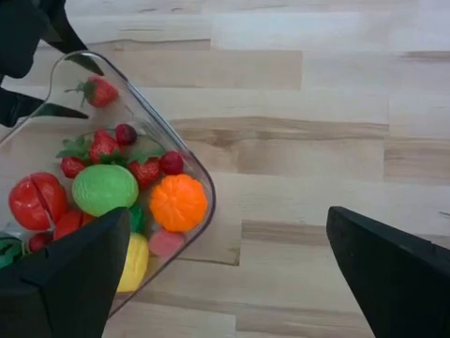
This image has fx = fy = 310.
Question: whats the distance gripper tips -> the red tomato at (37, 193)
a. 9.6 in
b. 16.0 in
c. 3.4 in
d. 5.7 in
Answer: a

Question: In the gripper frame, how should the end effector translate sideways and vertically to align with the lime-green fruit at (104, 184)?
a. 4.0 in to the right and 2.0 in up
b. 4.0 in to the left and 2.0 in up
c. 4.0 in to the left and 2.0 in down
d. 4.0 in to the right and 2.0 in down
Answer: c

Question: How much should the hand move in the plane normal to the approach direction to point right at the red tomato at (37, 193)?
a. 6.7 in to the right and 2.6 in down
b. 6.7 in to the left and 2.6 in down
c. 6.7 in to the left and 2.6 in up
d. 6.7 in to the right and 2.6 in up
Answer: b

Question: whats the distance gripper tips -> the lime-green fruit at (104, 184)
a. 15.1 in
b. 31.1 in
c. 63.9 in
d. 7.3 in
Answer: d

